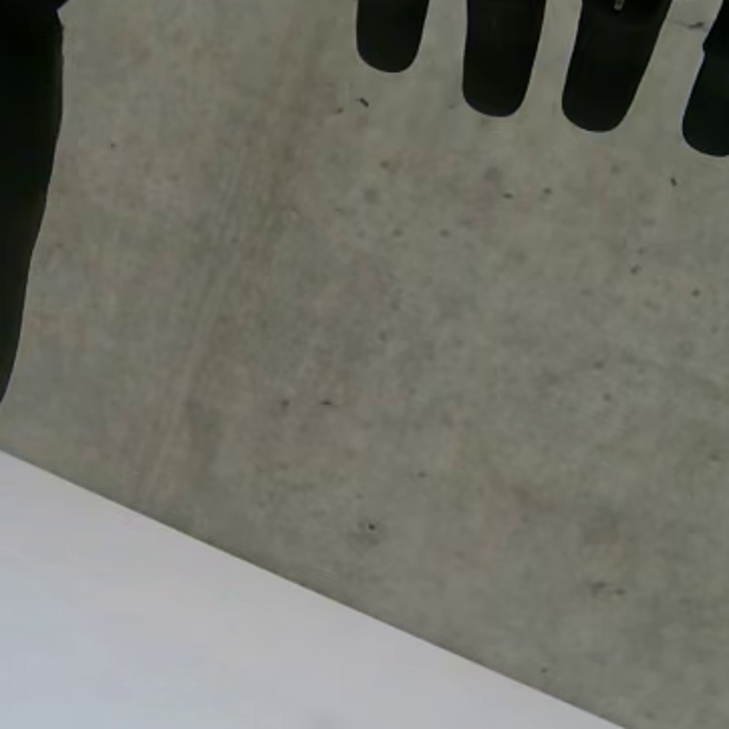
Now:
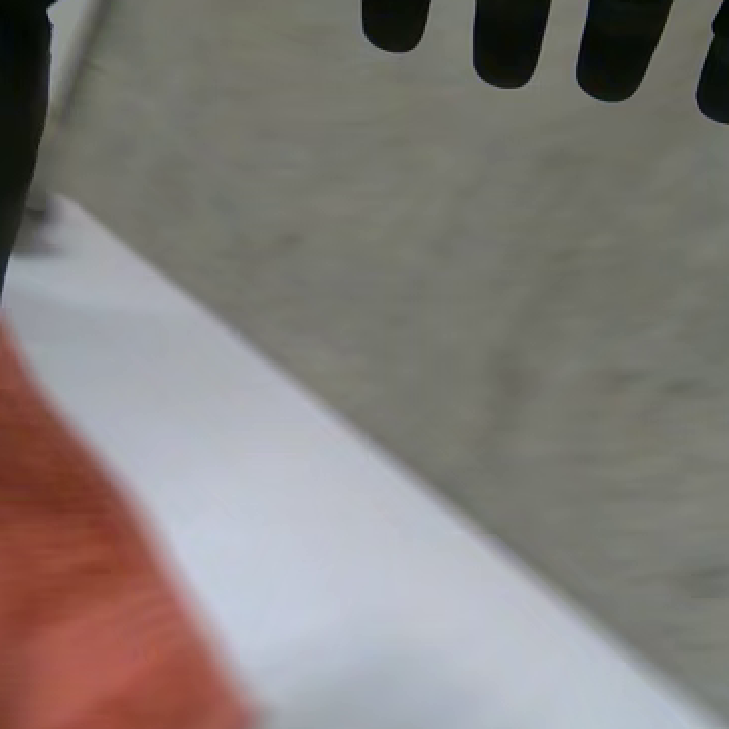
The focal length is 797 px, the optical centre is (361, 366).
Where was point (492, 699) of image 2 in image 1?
[238, 662]
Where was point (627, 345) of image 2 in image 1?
[281, 380]
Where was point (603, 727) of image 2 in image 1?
[317, 655]
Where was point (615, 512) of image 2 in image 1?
[299, 501]
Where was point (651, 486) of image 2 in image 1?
[319, 477]
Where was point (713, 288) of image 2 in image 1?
[330, 330]
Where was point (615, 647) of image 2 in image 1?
[320, 596]
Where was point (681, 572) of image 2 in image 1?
[352, 531]
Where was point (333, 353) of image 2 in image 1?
[50, 428]
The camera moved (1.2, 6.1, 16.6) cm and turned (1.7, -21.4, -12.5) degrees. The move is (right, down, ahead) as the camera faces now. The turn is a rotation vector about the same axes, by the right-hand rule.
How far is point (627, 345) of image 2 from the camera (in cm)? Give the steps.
In image 1: (281, 380)
Lens distortion: small
With the camera's turn undone = (281, 380) rotated by (-1.7, 21.4, 12.5) degrees = (578, 420)
Disparity in y = 420 - 345 = 75 px
Pixels from centre = 420 - 366 = 54 px
Depth = (focal length × move down - pixels from centre × move ahead) / disparity = (797 × 6.1 - 54 × 16.6) / 75 = (4861.7 - 896.4) / 75 = 3965.3 / 75 = 52.9 cm
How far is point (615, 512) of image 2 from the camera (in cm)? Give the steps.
In image 1: (299, 501)
Lens distortion: small
With the camera's turn undone = (299, 501) rotated by (-1.7, 21.4, 12.5) degrees = (569, 547)
Disparity in x = 569 - 615 = -46 px
Pixels from centre = 569 - 361 = 208 px
Depth = (focal length × move right - pixels from centre × move ahead) / disparity = (797 × 1.2 - 208 × 16.6) / (-46) = (956.4 - 3452.8) / (-46) = -2496.4 / (-46) = 54.3 cm
